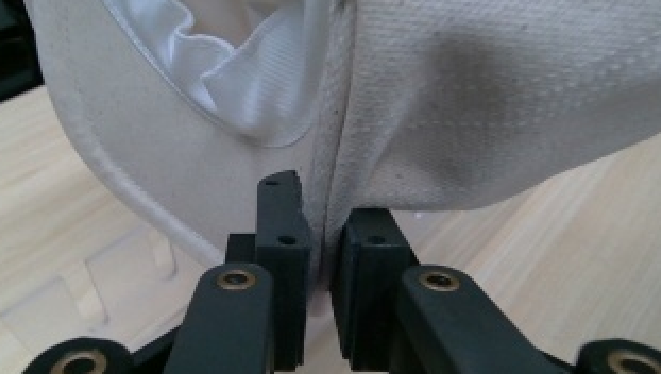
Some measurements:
Tell me if the point at x=20, y=324 is beyond 10 cm from the camera.
Yes.
I want to know how far the point at x=345, y=7 is from the camera. Roughly is fine.
It's about 8 cm away.
Which object, the point at x=523, y=47 or the point at x=264, y=181, has more distance to the camera?
The point at x=264, y=181 is more distant.
What depth does the camera see the point at x=379, y=60 at? Roughly is fine.
It's about 8 cm away.
How far apart are the point at x=345, y=7 and the point at x=523, y=47 in real space, point to point? Roughly is fine.
approx 4 cm
At what distance from the camera does the point at x=300, y=211 appear? Roughly is fine.
Roughly 10 cm.
Estimate the camera's range to the point at x=615, y=109. Roughly is fine.
Depth: 9 cm.
